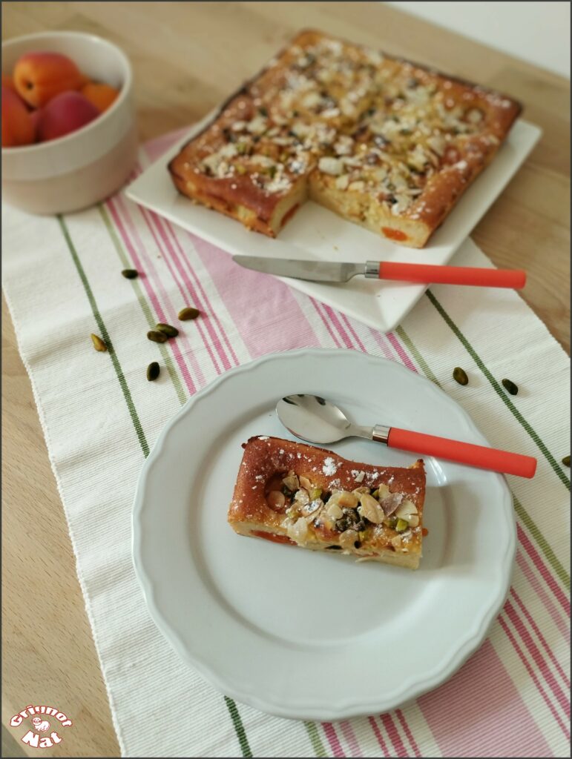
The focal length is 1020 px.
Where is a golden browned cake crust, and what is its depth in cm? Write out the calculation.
Pixel: (345, 140)
Endpoints: (171, 161), (509, 128)
Size in the image = √((509 - 171)² + (161 - 128)²) = 340 px
Real size ≈ 25.1 cm
Depth = focal length · real size / size in the image = 1020 · 25.1 / 340 = 75.3 cm
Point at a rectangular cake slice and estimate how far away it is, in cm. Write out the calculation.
Pixel: (328, 502)
Endpoints: (237, 481), (422, 525)
Size in the image = √((422 - 237)² + (525 - 481)²) = 190 px
Real size ≈ 10.9 cm
Depth = focal length · real size / size in the image = 1020 · 10.9 / 190 = 58.5 cm
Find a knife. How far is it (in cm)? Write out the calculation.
Pixel: (383, 272)
Endpoints: (232, 258), (524, 279)
Size in the image = √((524 - 232)² + (279 - 258)²) = 293 px
Real size ≈ 19.7 cm
Depth = focal length · real size / size in the image = 1020 · 19.7 / 293 = 68.6 cm
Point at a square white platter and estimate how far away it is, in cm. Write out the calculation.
Pixel: (339, 232)
Endpoints: (129, 196), (469, 232)
Size in the image = √((469 - 129)² + (232 - 196)²) = 342 px
Real size ≈ 24.5 cm
Depth = focal length · real size / size in the image = 1020 · 24.5 / 342 = 73.1 cm
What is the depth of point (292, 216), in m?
0.749
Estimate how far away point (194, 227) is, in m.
0.732
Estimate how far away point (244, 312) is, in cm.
70.6
